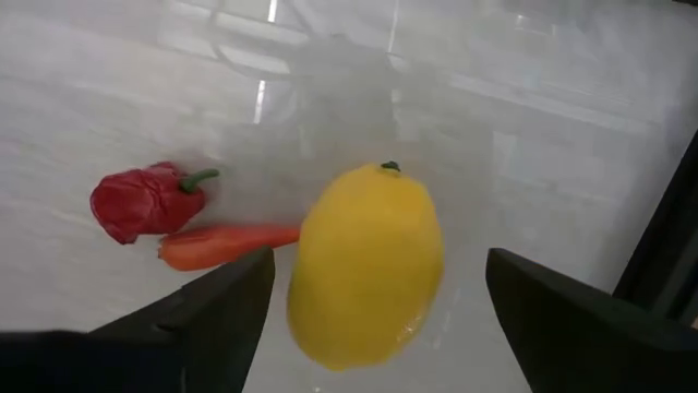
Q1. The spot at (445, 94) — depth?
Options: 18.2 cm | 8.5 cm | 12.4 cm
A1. 12.4 cm

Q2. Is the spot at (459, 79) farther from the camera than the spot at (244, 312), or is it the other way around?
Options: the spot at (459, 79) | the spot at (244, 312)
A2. the spot at (459, 79)

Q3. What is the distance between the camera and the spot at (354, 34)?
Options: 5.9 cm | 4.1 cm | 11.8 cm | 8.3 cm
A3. 11.8 cm

